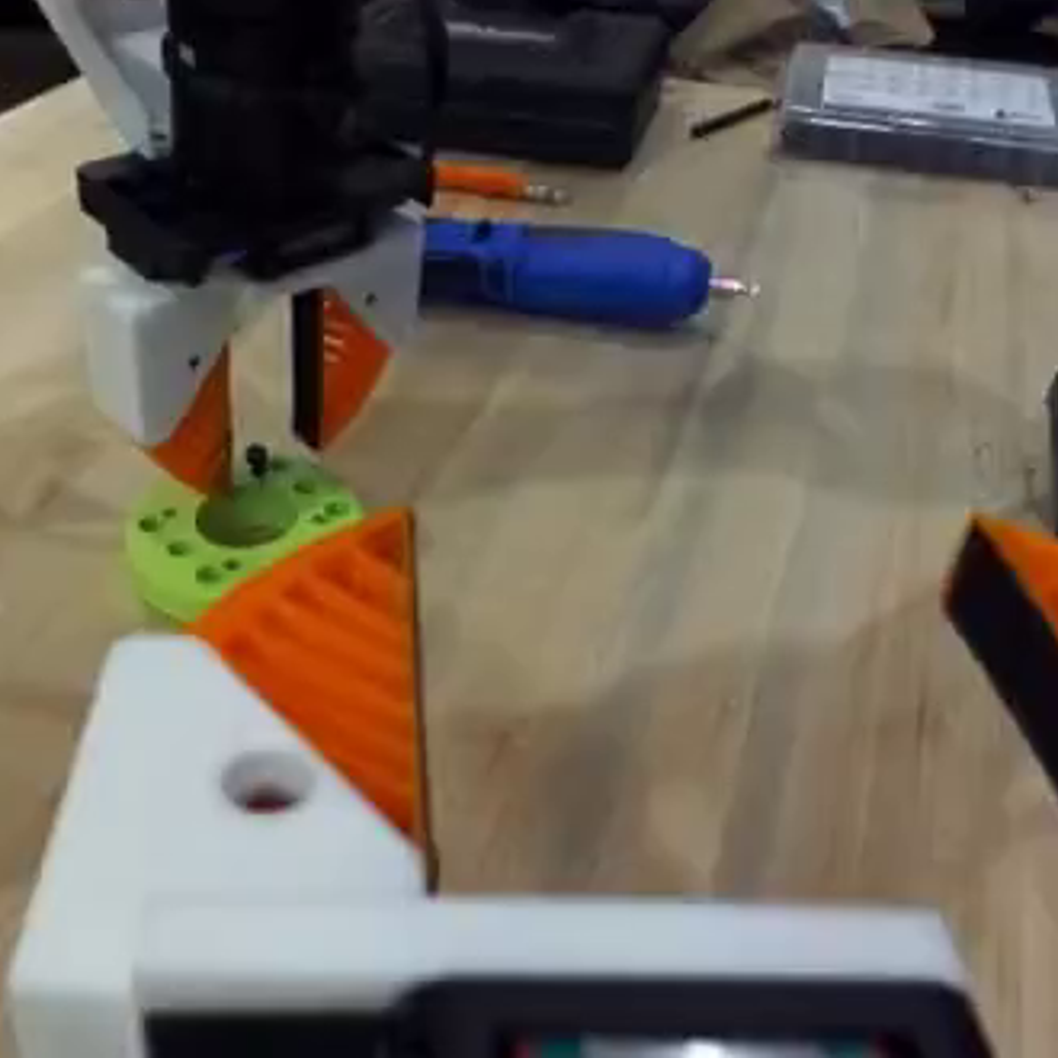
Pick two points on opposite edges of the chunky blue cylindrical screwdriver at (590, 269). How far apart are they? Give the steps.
Actual size ≈ 4.6 cm
Opposite edges: (585, 322), (594, 229)
Apparent size = √((594 − 585)² + (322 − 229)²) = 93 px
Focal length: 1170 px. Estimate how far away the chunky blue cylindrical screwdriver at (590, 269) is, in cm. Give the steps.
Depth = focal length × actual size / apparent size = 1170 × 4.6 / 93 = 57.9 cm
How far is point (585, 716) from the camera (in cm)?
38.9
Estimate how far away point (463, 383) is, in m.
0.558
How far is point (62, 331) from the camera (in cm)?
59.2
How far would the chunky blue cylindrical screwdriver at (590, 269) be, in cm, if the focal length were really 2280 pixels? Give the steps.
Depth = focal length × actual size / apparent size = 2280 × 4.6 / 93 = 112.8 cm
